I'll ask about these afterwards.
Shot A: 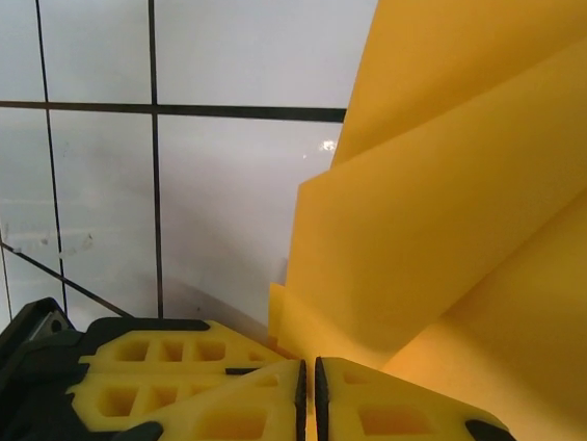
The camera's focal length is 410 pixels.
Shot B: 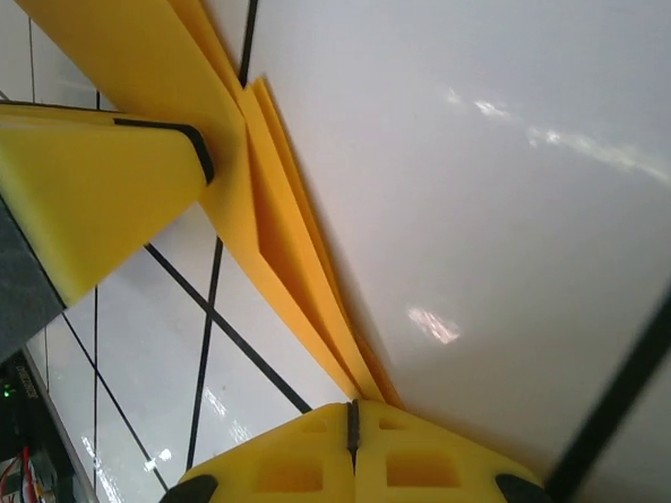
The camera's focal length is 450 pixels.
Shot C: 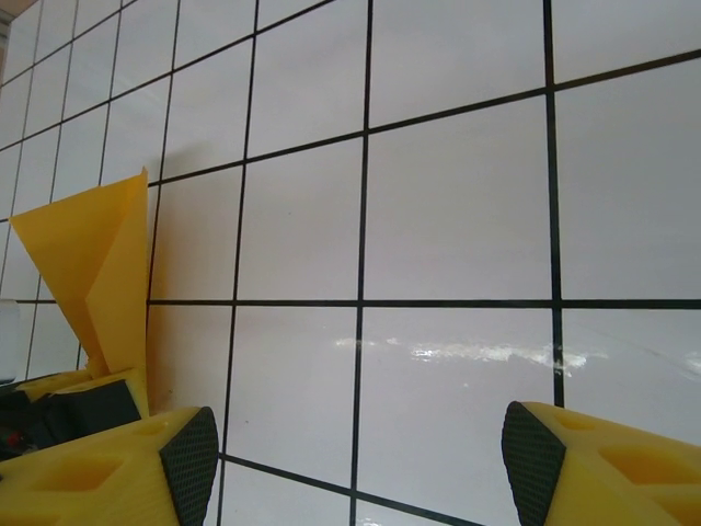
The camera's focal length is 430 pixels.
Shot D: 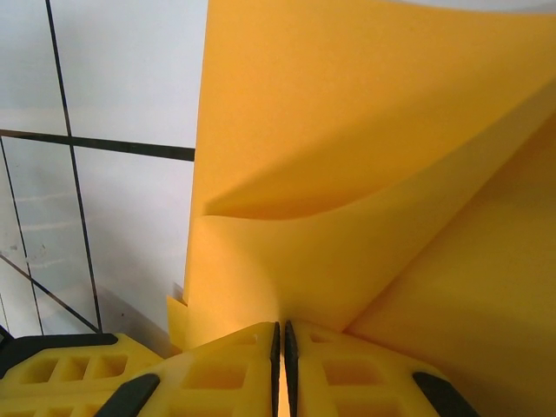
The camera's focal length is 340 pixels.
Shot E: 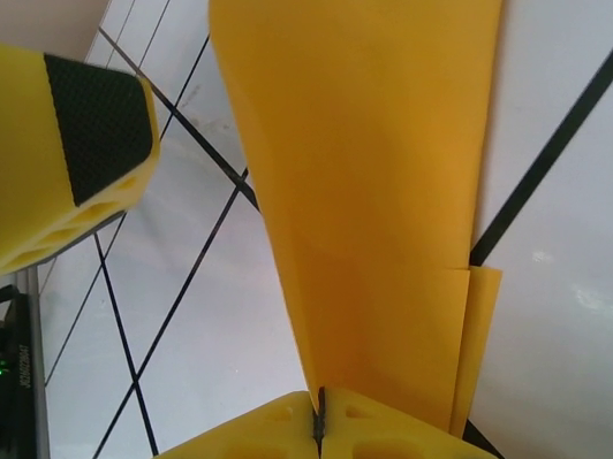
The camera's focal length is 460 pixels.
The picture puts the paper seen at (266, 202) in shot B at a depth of 107 millimeters.
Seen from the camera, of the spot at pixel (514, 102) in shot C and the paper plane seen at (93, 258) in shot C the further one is the paper plane seen at (93, 258) in shot C.
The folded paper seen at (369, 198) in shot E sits 110 millimeters from the camera.
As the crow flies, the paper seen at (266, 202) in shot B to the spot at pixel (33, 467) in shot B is 403 millimeters.
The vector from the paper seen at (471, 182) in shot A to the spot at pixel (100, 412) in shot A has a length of 108 millimeters.
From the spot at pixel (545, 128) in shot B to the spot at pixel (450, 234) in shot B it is 22 millimeters.
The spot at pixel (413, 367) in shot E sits 93 millimeters from the camera.
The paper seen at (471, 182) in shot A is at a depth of 84 millimeters.
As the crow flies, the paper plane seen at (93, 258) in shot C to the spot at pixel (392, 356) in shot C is 224 millimeters.
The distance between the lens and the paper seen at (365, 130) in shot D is 67 millimeters.
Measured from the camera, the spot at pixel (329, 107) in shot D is 70 millimeters away.
